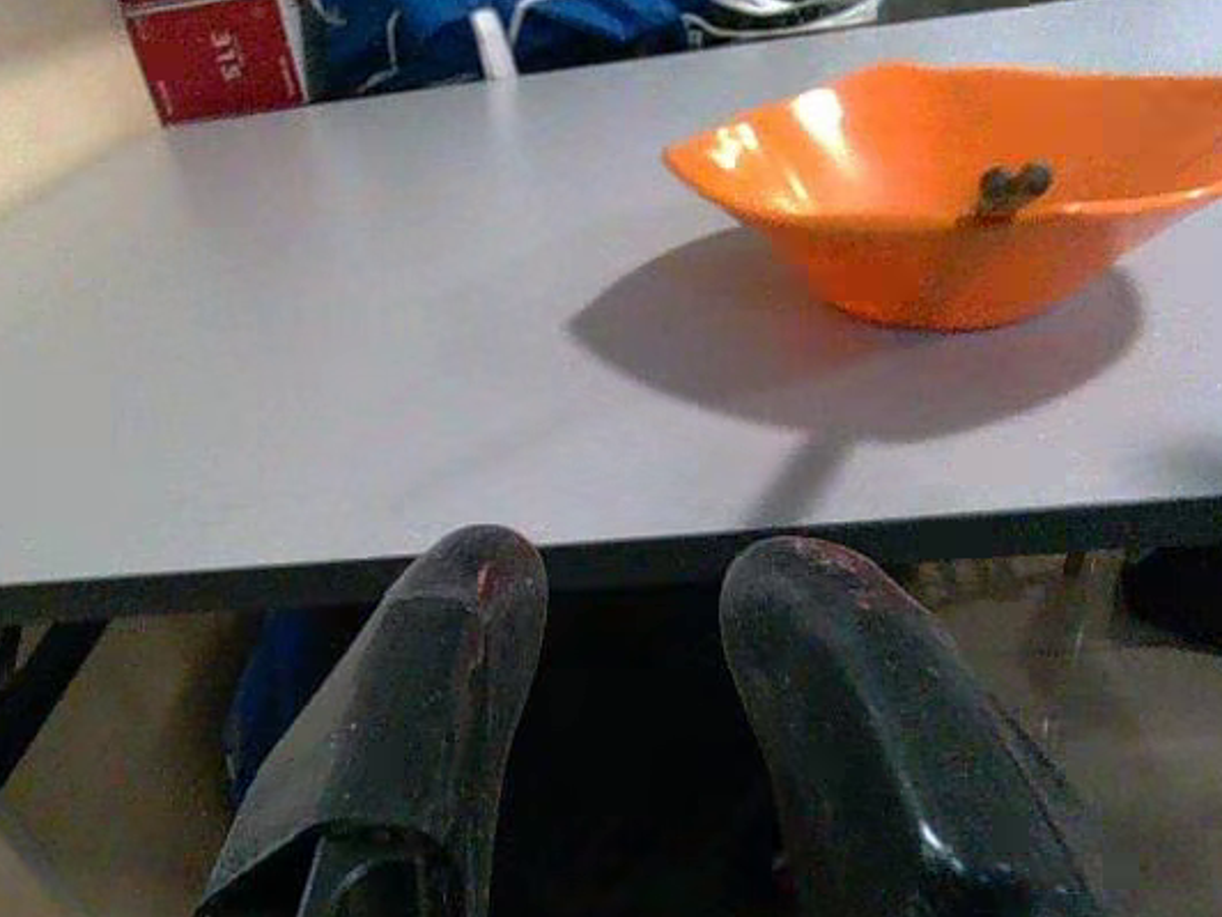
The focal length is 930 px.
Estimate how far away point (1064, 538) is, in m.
0.25
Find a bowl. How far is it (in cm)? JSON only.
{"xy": [890, 175], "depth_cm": 40.0}
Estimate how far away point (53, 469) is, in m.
0.33
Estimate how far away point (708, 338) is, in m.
0.34
